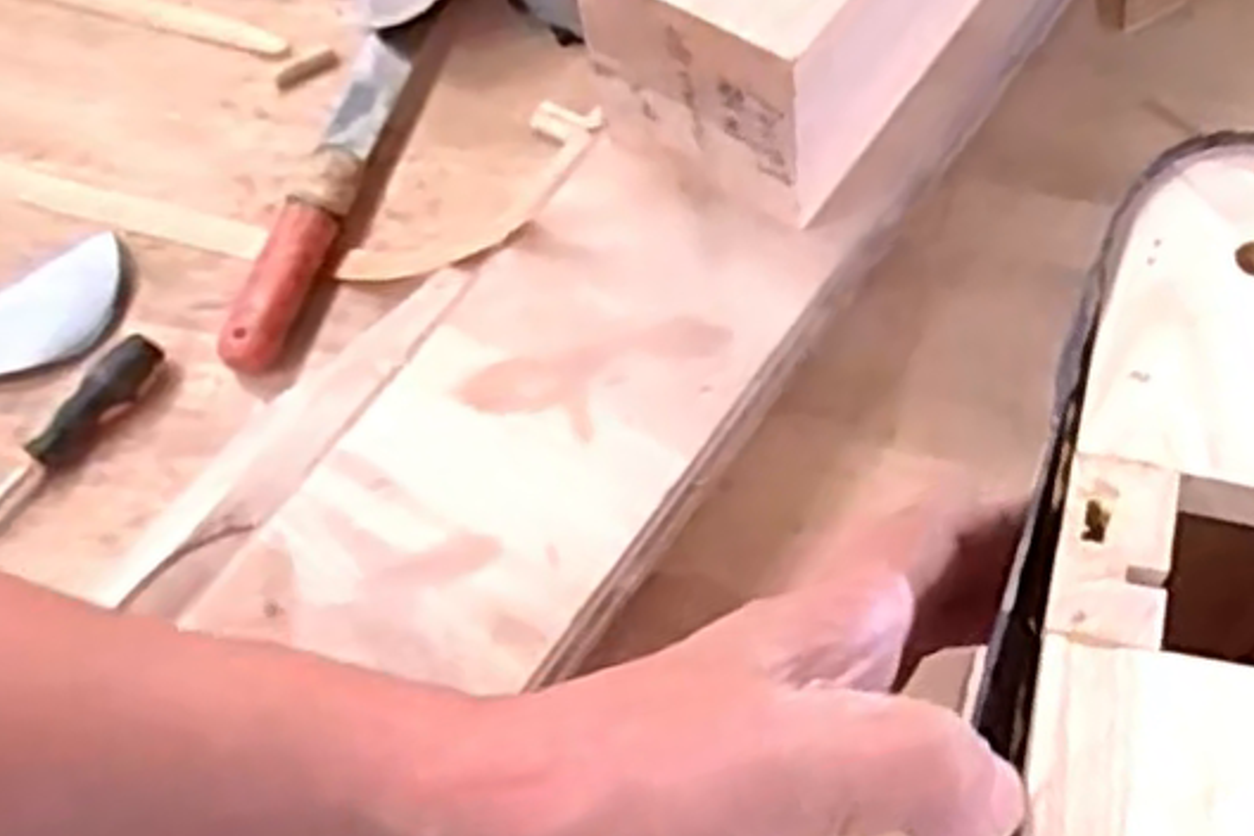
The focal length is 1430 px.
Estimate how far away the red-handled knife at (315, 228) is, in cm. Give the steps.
Opposite edges: (400, 43), (238, 378)
Real size across the line of sight: about 20.6 cm
Size in the image = sqrt((400 - 238)^2 + (378 - 43)^2) = 372 px
Distance = focal length * real size / size in the image = 1430 * 20.6 / 372 = 79.2 cm
